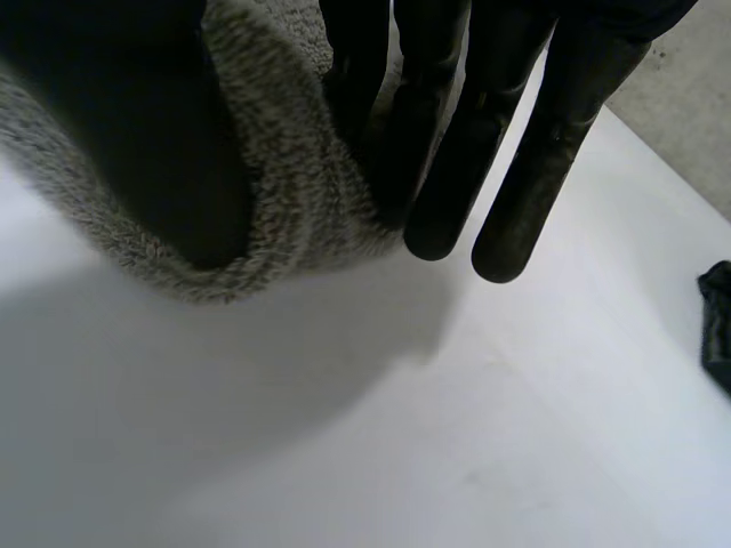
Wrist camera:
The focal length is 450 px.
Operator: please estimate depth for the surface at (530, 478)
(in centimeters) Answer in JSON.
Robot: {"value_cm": 13.7}
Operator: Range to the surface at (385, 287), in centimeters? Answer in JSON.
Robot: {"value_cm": 15.5}
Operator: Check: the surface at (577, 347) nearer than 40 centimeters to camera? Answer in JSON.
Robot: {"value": true}
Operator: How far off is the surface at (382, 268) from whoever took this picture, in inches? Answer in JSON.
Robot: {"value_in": 6.3}
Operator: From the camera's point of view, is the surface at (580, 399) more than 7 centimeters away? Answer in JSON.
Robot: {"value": true}
